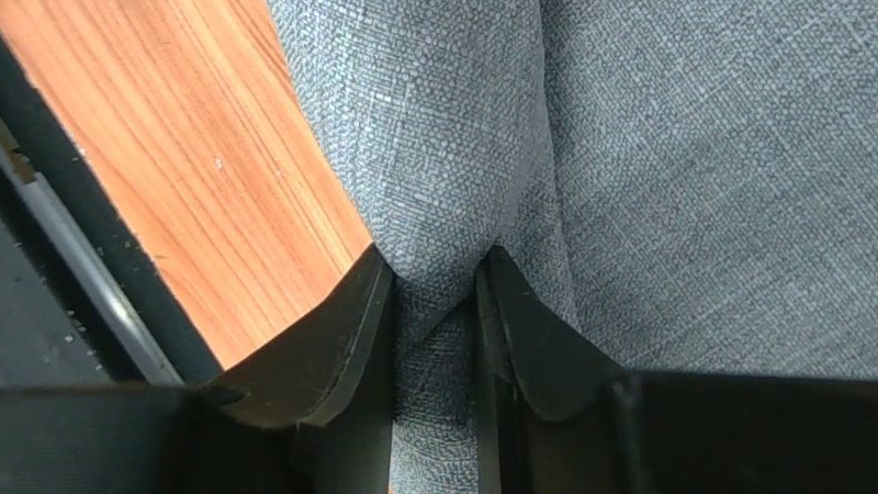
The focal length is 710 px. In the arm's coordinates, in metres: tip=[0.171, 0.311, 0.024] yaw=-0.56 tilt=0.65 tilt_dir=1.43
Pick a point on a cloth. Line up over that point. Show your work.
Cloth: pixel (712, 32)
Going straight down, the gripper lands at: (447, 239)
Error right in the picture ≈ 0.052 m
Error up in the picture ≈ 0.048 m
Picture right, in the arm's axes = (cos(yaw), sin(yaw)) = (cos(-0.56), sin(-0.56)) = (0.847, -0.531)
Picture up, in the arm's axes = (-sin(yaw), cos(yaw)) = (0.531, 0.847)
Move = error right × picture right + error up × picture up = 0.052 × (0.847, -0.531) + 0.048 × (0.531, 0.847) = (0.070, 0.013) m
New position = tip + move = (0.171, 0.311) + (0.070, 0.013) = (0.241, 0.324) m
Distance to move = √(0.070² + 0.013²) = 0.071 m
Lined up before moving (within 0.02 m)? 0.071 ≥ 0.02, so no
